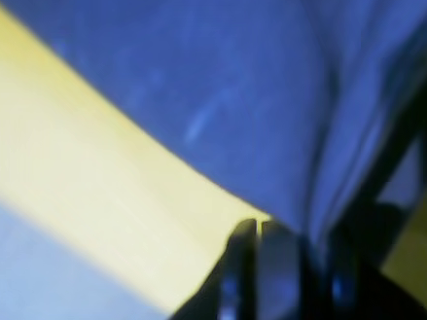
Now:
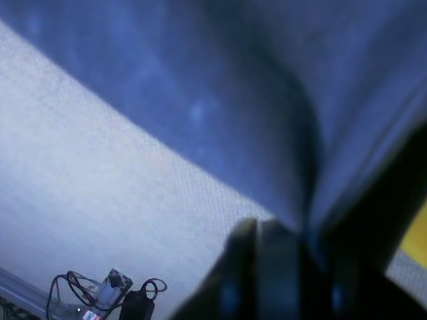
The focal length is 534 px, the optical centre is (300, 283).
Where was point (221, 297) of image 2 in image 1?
on the gripper
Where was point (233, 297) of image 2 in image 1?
on the gripper
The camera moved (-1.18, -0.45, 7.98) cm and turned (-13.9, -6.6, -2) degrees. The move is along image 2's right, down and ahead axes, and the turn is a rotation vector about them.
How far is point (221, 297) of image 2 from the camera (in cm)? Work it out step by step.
Match in image 1: it moves with the camera, so can't triangulate
Estimated depth ≈ 9.3 cm
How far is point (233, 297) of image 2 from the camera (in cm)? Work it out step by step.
Match in image 1: it moves with the camera, so can't triangulate
Estimated depth ≈ 9.3 cm
